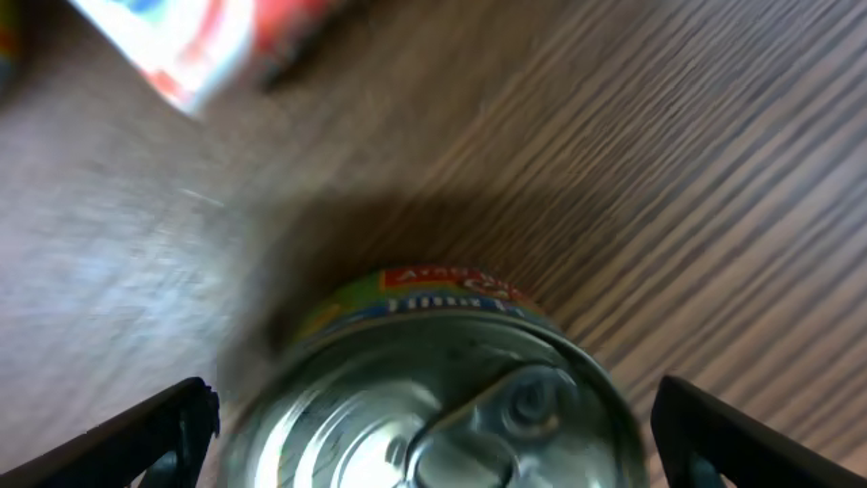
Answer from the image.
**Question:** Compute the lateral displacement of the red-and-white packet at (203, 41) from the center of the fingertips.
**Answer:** That's 0.030 m to the left.

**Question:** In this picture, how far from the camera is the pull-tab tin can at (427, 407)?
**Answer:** 0.076 m, roughly.

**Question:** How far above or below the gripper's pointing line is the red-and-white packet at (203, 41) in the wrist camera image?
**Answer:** That's 0.071 m up, gripper frame.

